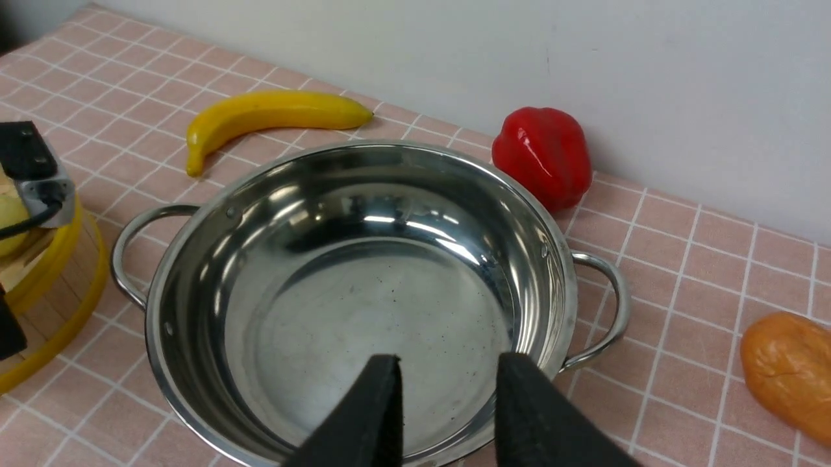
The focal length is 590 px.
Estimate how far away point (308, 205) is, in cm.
48.9
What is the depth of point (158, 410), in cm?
40.8
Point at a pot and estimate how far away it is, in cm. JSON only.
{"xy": [195, 279], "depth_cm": 41.8}
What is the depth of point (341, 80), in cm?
66.7
